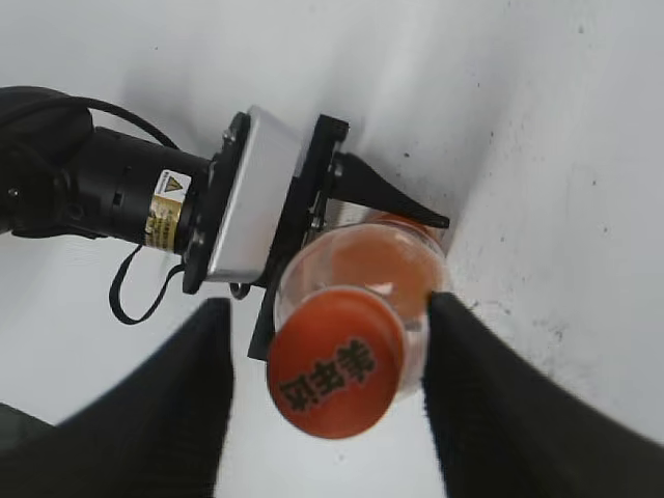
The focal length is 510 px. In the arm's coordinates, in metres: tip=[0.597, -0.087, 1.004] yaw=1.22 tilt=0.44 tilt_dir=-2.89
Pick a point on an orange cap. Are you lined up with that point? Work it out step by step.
Orange cap: at (335, 360)
Spot straight below the gripper: (329, 337)
Error right in the image: about 0.003 m
Error up in the image: about -0.003 m
Image right, in the arm's axes = (cos(yaw), sin(yaw)) = (cos(1.22), sin(1.22)) = (0.344, 0.939)
Image up, in the arm's axes = (-sin(yaw), cos(yaw)) = (-0.939, 0.344)
Move = error right * image right + error up * image up = 0.003 * (0.344, 0.939) + (-0.003) * (-0.939, 0.344) = (0.004, 0.002) m
New position = tip + move = (0.597, -0.087) + (0.004, 0.002) = (0.601, -0.085) m
Distance to move = sqrt(0.004^2 + 0.002^2) = 0.004 m
Lined up (within 0.02 m)? 0.004 < 0.02, so yes
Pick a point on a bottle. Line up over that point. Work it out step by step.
Bottle: at (351, 322)
Spot straight below the gripper: (329, 337)
Error right in the image: about 0.006 m
Error up in the image: about 0.004 m
Image right, in the arm's axes = (cos(yaw), sin(yaw)) = (cos(1.22), sin(1.22)) = (0.344, 0.939)
Image up, in the arm's axes = (-sin(yaw), cos(yaw)) = (-0.939, 0.344)
Move = error right * image right + error up * image up = 0.006 * (0.344, 0.939) + 0.004 * (-0.939, 0.344) = (-0.002, 0.007) m
New position = tip + move = (0.597, -0.087) + (-0.002, 0.007) = (0.595, -0.080) m
Distance to move = sqrt((-0.002)^2 + 0.007^2) = 0.007 m
Lined up already (within 0.02 m)? 0.007 < 0.02, so yes
